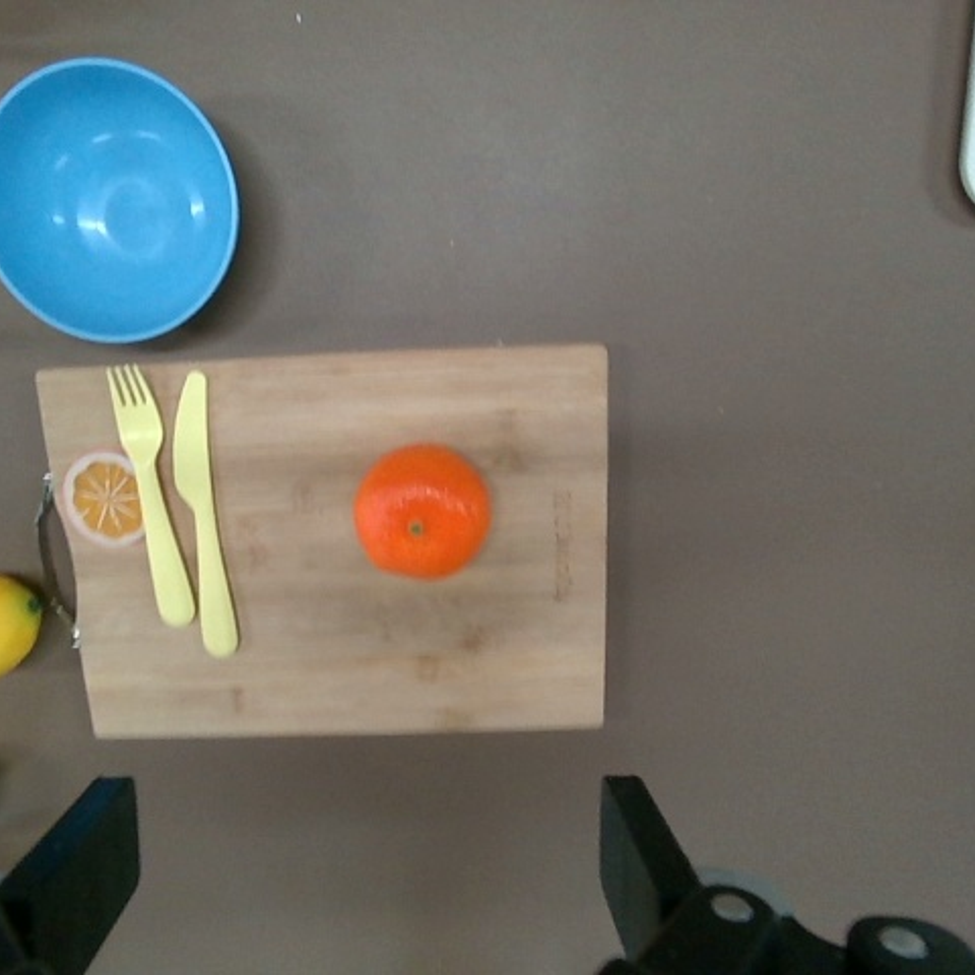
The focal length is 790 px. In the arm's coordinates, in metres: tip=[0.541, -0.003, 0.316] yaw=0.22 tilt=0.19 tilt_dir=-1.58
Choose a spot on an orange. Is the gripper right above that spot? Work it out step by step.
Orange: at (419, 510)
Spot straight below the gripper: (422, 481)
Gap right in the picture ≈ -0.002 m
Gap up in the picture ≈ -0.014 m
Picture right, in the arm's axes = (cos(yaw), sin(yaw)) = (cos(0.22), sin(0.22)) = (0.976, 0.218)
Picture up, in the arm's axes = (-sin(yaw), cos(yaw)) = (-0.218, 0.976)
Move = gap right × picture right + gap up × picture up = -0.002 × (0.976, 0.218) + (-0.014) × (-0.218, 0.976) = (0.001, -0.014) m
Target = tip + move = (0.541, -0.003) + (0.001, -0.014) = (0.542, -0.017) m
Length of the move = √(0.001² + (-0.014)²) = 0.014 m
Lined up (within 0.02 m)? 0.014 < 0.02, so yes
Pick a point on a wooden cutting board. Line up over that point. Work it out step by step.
Wooden cutting board: at (344, 673)
Spot straight below the gripper: (422, 481)
Gap right in the picture ≈ -0.053 m
Gap up in the picture ≈ -0.135 m
Picture right, in the arm's axes = (cos(yaw), sin(yaw)) = (cos(0.22), sin(0.22)) = (0.976, 0.218)
Picture up, in the arm's axes = (-sin(yaw), cos(yaw)) = (-0.218, 0.976)
Move = gap right × picture right + gap up × picture up = -0.053 × (0.976, 0.218) + (-0.135) × (-0.218, 0.976) = (-0.022, -0.143) m
Target = tip + move = (0.541, -0.003) + (-0.022, -0.143) = (0.519, -0.146) m
Length of the move = √((-0.022)² + (-0.143)²) = 0.145 m
Already lined up (within 0.02 m)? 0.145 ≥ 0.02, so no
